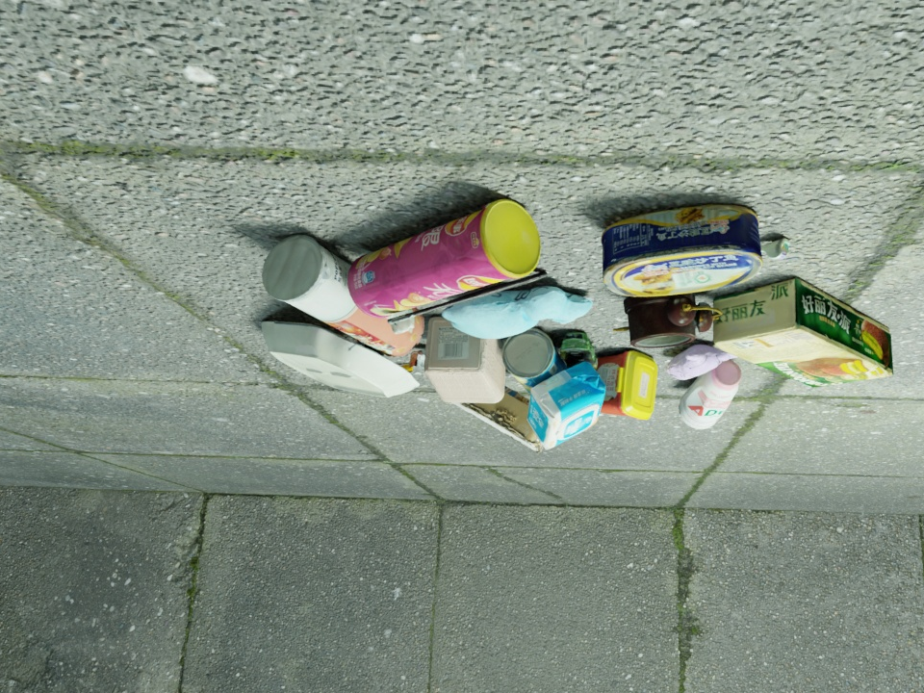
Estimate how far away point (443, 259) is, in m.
0.820
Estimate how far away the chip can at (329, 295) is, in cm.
97.1
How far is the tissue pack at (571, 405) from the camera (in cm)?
118.9
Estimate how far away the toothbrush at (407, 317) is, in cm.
92.8
